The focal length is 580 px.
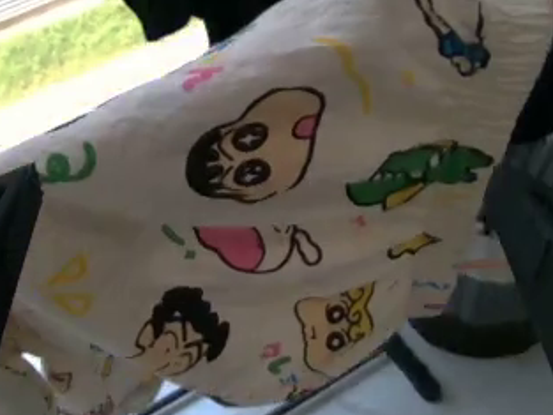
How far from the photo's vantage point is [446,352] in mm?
1083

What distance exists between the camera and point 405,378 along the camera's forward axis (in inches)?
41.45

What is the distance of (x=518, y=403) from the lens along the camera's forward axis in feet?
3.383

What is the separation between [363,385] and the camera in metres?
1.037

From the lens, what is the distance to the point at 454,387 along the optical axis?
1040 mm

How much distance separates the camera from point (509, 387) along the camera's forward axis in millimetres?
1044

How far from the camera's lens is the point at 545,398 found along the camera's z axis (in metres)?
1.037
